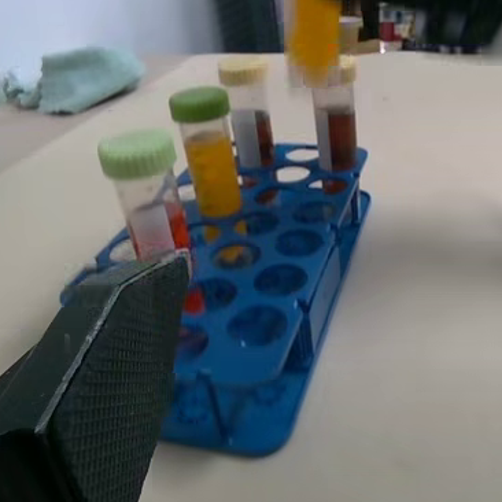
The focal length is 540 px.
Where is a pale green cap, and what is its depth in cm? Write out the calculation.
Position in the image: (140, 154)
Endpoints: (101, 162), (175, 147)
Apparent size = sqrt((175 - 101)^2 + (162 - 147)^2) = 76 px
Actual size ≈ 3.3 cm
Distance = focal length * actual size / apparent size = 540 * 3.3 / 76 = 23.4 cm
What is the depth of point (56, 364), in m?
0.06
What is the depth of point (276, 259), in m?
0.29
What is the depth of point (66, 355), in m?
0.06
